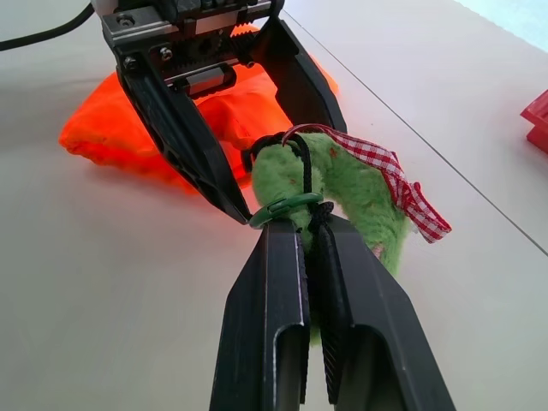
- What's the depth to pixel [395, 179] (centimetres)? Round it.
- 11cm
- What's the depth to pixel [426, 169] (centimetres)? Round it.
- 27cm
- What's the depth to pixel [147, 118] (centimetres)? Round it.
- 13cm
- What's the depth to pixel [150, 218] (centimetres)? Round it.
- 19cm
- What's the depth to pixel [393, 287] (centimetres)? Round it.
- 7cm
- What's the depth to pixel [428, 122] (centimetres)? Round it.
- 31cm
